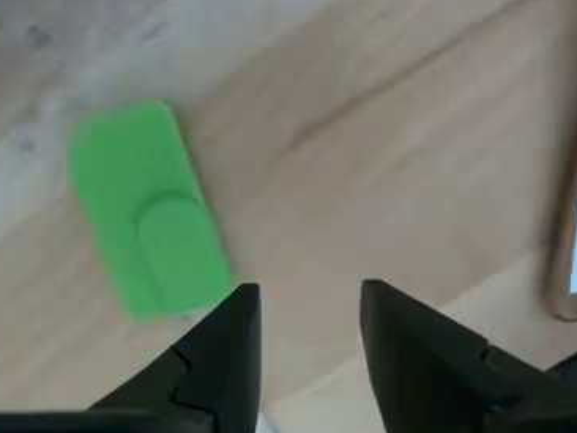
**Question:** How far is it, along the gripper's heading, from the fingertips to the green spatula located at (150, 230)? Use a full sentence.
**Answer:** In the pointing direction, the distance still to close between the jaws and the green spatula located at (150, 230) is 0.031 meters.

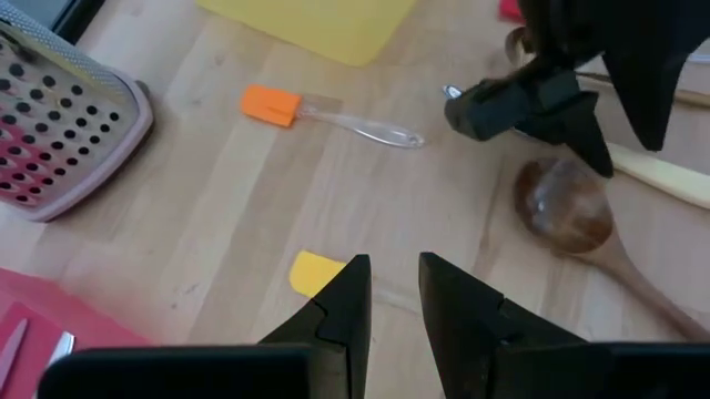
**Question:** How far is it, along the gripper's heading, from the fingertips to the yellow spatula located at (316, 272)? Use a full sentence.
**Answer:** In the pointing direction, the distance still to close between the jaws and the yellow spatula located at (316, 272) is 0.135 meters.

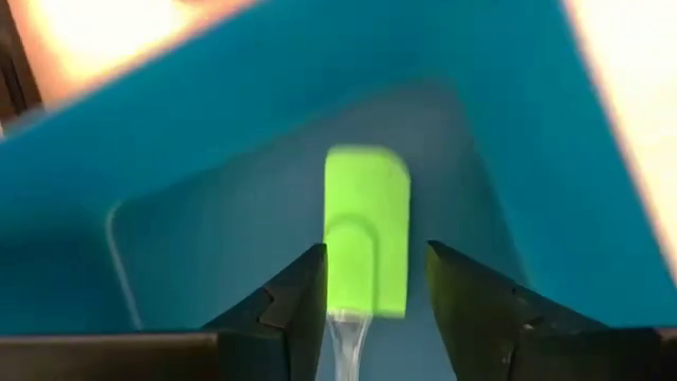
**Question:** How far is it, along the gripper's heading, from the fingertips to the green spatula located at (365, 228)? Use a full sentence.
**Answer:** In the pointing direction, the distance still to close between the jaws and the green spatula located at (365, 228) is 0.019 meters.

